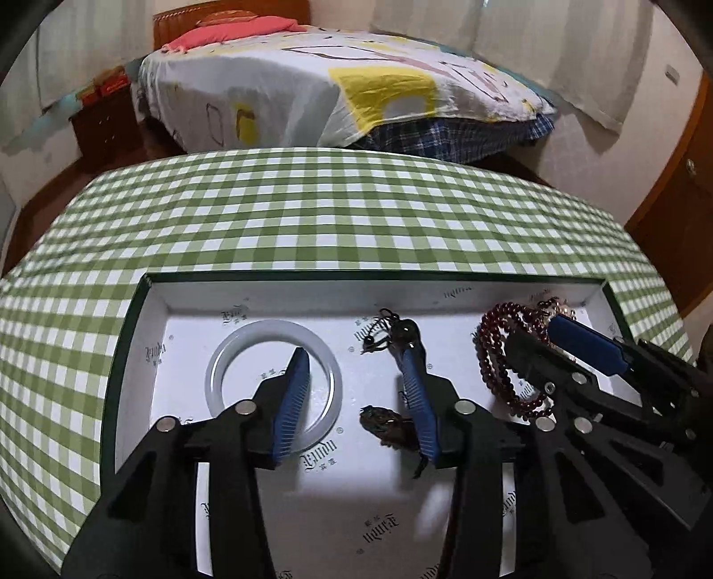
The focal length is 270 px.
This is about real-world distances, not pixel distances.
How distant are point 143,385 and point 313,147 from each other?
330mm

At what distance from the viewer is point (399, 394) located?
0.433 feet

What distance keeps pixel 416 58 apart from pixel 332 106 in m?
0.522

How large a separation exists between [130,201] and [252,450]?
31.4 centimetres

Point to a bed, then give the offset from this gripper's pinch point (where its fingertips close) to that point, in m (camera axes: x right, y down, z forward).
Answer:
[334, 80], offset (-0.027, -0.285, 0.133)

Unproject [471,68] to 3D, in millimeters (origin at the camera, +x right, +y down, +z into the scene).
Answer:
(433, -829, 721)

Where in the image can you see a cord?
[403,332]

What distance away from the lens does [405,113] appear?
0.364m

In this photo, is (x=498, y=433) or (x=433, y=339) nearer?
(x=498, y=433)

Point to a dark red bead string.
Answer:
[495, 356]

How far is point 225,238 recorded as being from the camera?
0.622ft

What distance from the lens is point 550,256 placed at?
0.225 m

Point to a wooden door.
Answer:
[682,214]

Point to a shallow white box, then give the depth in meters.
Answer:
[312, 292], 0.137 meters

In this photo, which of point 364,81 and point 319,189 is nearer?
point 319,189

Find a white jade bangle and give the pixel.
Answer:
[225,352]

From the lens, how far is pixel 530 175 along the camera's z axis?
1.300 metres

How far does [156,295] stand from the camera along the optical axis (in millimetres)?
124

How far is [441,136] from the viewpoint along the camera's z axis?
436 mm

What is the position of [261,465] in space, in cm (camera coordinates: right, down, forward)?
(-2.7, 5.1, 6.3)

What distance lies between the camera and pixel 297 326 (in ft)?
0.452

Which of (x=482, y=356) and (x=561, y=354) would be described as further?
(x=482, y=356)
